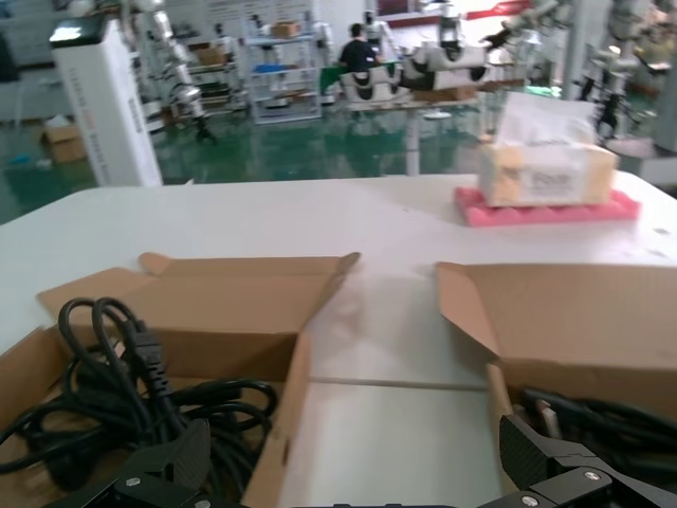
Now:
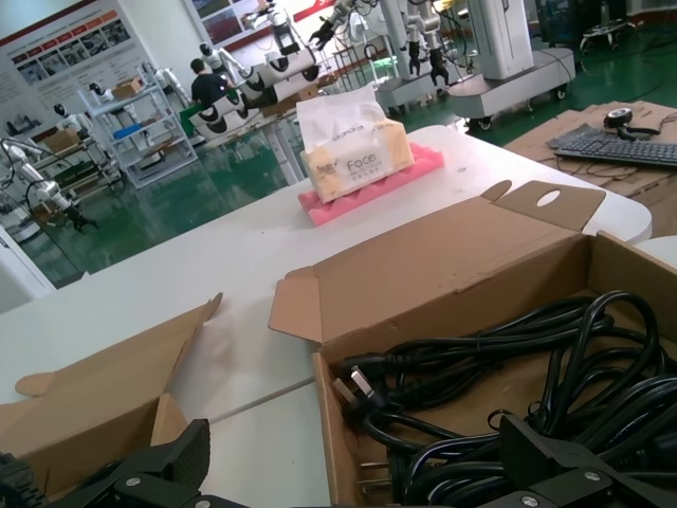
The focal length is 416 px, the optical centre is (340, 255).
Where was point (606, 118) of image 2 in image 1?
out of view
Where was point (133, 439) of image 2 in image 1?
[250, 363]
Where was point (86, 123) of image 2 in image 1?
[236, 48]
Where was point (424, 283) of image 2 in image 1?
[635, 341]
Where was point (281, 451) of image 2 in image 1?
[411, 450]
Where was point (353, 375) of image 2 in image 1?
[547, 413]
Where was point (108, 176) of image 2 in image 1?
[235, 103]
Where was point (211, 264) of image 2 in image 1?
[344, 219]
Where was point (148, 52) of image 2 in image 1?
[316, 2]
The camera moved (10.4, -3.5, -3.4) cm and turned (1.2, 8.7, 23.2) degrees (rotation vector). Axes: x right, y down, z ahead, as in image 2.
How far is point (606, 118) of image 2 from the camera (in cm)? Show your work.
In image 1: out of view, so can't triangulate
Depth ≈ 130.4 cm
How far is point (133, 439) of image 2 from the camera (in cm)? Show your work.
In image 1: (250, 363)
Lens distortion: small
Corrected for the turn = (250, 363) rotated by (-1.2, -8.7, -23.2) degrees = (237, 417)
Shift in x = 237 - 133 = 104 px
Pixels from centre = 237 - 340 = -103 px
Depth = (focal length × move right - pixels from centre × move ahead) / shift = (416 × 10.4 - (-103) × (-3.4)) / 104 = (4326.4 - 350.2) / 104 = 3976.2 / 104 = 38.2 cm
